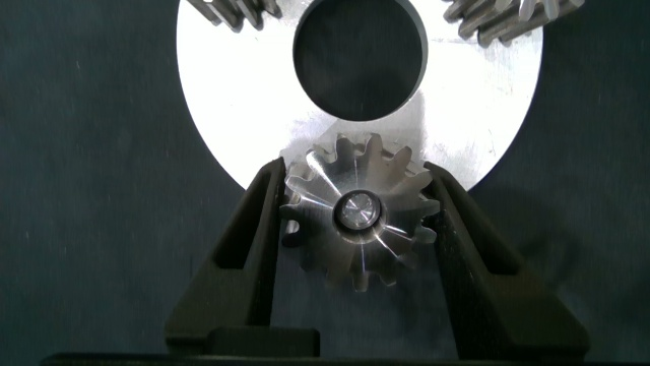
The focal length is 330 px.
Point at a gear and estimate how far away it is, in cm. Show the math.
Position in the image: (358, 206)
Endpoints: (346, 275), (377, 134)
Size in the image = sqrt((377 - 346)**2 + (275 - 134)**2) = 144 px
True size ~ 4.4 cm
Distance from the camera = focal length * true size / size in the image = 330 * 4.4 / 144 = 10.1 cm
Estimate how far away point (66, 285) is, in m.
0.144
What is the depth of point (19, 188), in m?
0.137
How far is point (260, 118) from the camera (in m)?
0.129
